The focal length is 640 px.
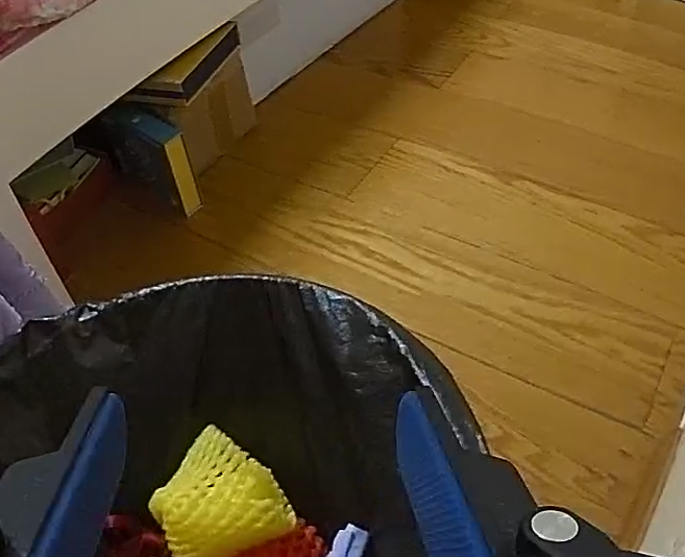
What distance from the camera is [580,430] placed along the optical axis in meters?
0.774

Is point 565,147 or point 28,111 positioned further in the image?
point 565,147

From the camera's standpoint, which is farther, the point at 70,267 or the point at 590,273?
the point at 70,267

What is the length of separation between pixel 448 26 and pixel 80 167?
3.055ft

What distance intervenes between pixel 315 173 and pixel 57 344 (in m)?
0.839

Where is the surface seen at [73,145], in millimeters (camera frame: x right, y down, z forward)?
(-478, -237, 1062)

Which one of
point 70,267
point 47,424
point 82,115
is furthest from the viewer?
point 70,267

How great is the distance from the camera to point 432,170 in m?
1.119

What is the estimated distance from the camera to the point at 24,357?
32.4 cm

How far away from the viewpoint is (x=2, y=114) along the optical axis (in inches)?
29.47

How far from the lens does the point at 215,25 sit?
1.041 meters

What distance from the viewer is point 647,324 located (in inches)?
34.13

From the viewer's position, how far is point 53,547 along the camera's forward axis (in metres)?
0.072

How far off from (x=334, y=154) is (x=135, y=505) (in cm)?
90.6

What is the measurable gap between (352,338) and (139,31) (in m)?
0.776

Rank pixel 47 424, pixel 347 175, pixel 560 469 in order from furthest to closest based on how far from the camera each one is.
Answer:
pixel 347 175 → pixel 560 469 → pixel 47 424

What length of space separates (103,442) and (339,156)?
1.095 metres

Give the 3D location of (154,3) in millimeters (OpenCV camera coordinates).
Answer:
(-283, -425, 900)

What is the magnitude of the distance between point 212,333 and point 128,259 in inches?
28.83

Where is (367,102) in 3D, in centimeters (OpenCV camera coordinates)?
(5.5, -35.3, 126.9)

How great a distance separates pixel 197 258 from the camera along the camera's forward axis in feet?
3.338

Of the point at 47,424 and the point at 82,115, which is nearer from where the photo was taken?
the point at 47,424

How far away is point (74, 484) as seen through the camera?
3.34 inches
